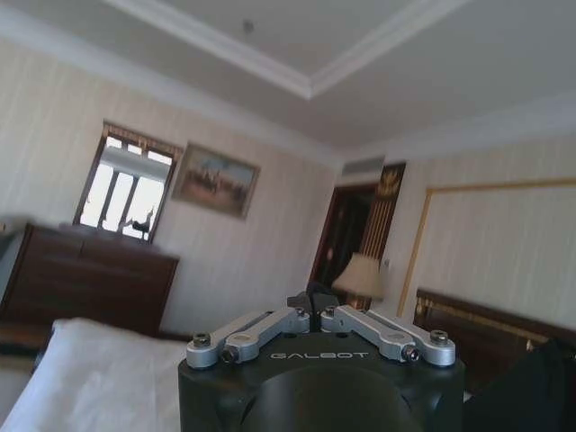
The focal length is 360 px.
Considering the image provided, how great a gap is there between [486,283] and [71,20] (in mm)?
3570

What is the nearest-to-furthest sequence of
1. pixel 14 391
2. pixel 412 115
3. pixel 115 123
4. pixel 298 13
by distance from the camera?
pixel 14 391
pixel 298 13
pixel 412 115
pixel 115 123

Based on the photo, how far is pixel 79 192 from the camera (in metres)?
3.174

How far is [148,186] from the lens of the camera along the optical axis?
3383 millimetres

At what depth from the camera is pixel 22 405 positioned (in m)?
1.002

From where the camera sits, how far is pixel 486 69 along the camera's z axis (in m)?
2.040

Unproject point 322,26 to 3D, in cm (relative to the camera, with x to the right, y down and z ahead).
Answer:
(20.8, -122.2, 222.1)

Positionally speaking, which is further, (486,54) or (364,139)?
(364,139)

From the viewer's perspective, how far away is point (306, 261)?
413.0 cm

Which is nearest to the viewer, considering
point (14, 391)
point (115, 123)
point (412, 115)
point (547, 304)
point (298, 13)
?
point (14, 391)

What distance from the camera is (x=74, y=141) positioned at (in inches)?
123.81

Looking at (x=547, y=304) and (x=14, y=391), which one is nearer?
(x=14, y=391)

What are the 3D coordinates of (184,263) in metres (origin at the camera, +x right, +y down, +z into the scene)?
(-1.053, 0.429, 3.575)

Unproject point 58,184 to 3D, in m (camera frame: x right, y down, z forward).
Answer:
(-2.032, -0.324, 3.108)

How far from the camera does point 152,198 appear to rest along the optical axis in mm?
3403

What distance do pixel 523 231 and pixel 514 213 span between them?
0.444ft

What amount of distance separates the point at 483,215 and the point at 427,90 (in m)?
0.927

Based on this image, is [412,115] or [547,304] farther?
[412,115]

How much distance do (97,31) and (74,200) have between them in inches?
56.42

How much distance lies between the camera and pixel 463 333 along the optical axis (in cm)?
217.2

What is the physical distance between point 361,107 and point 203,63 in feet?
4.397

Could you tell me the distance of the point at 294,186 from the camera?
4041mm

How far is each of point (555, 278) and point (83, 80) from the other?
3831mm
